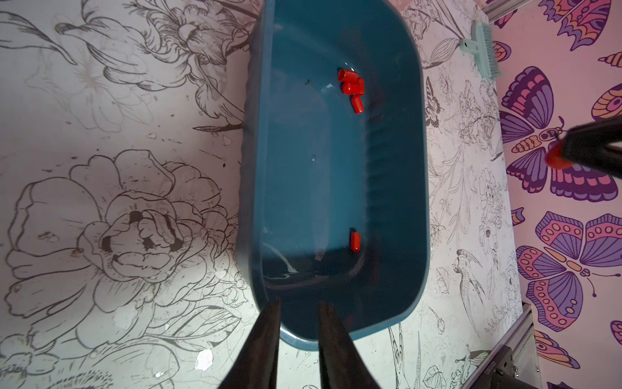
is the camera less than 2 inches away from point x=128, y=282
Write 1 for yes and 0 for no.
0
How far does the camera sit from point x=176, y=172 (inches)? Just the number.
5.7
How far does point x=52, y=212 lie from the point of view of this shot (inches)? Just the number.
4.4
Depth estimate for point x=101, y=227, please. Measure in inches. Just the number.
4.8
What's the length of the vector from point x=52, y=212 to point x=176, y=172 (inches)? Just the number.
2.4
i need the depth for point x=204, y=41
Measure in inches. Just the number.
6.4
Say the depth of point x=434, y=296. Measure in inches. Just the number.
12.1
